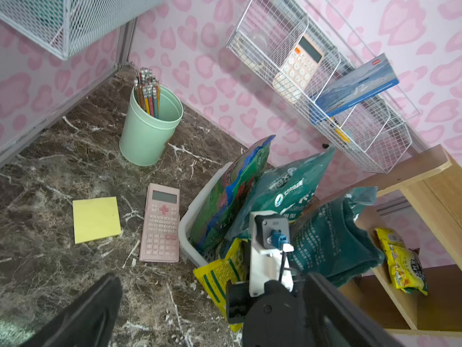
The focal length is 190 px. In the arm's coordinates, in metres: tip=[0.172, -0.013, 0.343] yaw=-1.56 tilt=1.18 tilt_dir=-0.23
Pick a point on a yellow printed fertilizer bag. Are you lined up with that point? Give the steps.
Yellow printed fertilizer bag: pixel (227, 269)
Going straight down, the gripper lands at: (110, 315)
Gap right in the image ≈ 0.123 m
Gap up in the image ≈ 0.050 m
Image right, in the arm's axes = (cos(yaw), sin(yaw)) = (cos(-1.56), sin(-1.56)) = (0.011, -1.000)
Image up, in the arm's axes = (-sin(yaw), cos(yaw)) = (1.000, 0.011)
Move = gap right × image right + gap up × image up = 0.123 × (0.011, -1.000) + 0.050 × (1.000, 0.011) = (0.051, -0.122) m
New position = tip + move = (0.172, -0.013) + (0.051, -0.122) = (0.223, -0.135) m
Length of the move = √(0.051² + (-0.122)²) = 0.132 m
Lined up (within 0.02 m)? 0.132 ≥ 0.02, so no
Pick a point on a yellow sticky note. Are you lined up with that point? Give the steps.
Yellow sticky note: pixel (96, 212)
Going straight down, the gripper lands at: (110, 315)
Gap right in the image ≈ -0.072 m
Gap up in the image ≈ 0.153 m
Image right, in the arm's axes = (cos(yaw), sin(yaw)) = (cos(-1.56), sin(-1.56)) = (0.011, -1.000)
Image up, in the arm's axes = (-sin(yaw), cos(yaw)) = (1.000, 0.011)
Move = gap right × image right + gap up × image up = -0.072 × (0.011, -1.000) + 0.153 × (1.000, 0.011) = (0.152, 0.074) m
New position = tip + move = (0.172, -0.013) + (0.152, 0.074) = (0.324, 0.061) m
Length of the move = √(0.152² + 0.074²) = 0.169 m
Lined up (within 0.02 m)? 0.169 ≥ 0.02, so no
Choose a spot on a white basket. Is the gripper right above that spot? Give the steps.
White basket: pixel (63, 25)
Going straight down, the gripper lands at: (110, 315)
Gap right in the image ≈ -0.157 m
Gap up in the image ≈ 0.238 m
Image right, in the arm's axes = (cos(yaw), sin(yaw)) = (cos(-1.56), sin(-1.56)) = (0.011, -1.000)
Image up, in the arm's axes = (-sin(yaw), cos(yaw)) = (1.000, 0.011)
Move = gap right × image right + gap up × image up = -0.157 × (0.011, -1.000) + 0.238 × (1.000, 0.011) = (0.236, 0.160) m
New position = tip + move = (0.172, -0.013) + (0.236, 0.160) = (0.408, 0.147) m
Length of the move = √(0.236² + 0.160²) = 0.285 m
Lined up (within 0.02 m)? 0.285 ≥ 0.02, so no
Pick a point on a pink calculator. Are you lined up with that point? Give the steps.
Pink calculator: pixel (159, 234)
Going straight down, the gripper lands at: (110, 315)
Gap right in the image ≈ 0.055 m
Gap up in the image ≈ 0.134 m
Image right, in the arm's axes = (cos(yaw), sin(yaw)) = (cos(-1.56), sin(-1.56)) = (0.011, -1.000)
Image up, in the arm's axes = (-sin(yaw), cos(yaw)) = (1.000, 0.011)
Move = gap right × image right + gap up × image up = 0.055 × (0.011, -1.000) + 0.134 × (1.000, 0.011) = (0.135, -0.054) m
New position = tip + move = (0.172, -0.013) + (0.135, -0.054) = (0.307, -0.067) m
Length of the move = √(0.135² + (-0.054)²) = 0.145 m
Lined up (within 0.02 m)? 0.145 ≥ 0.02, so no
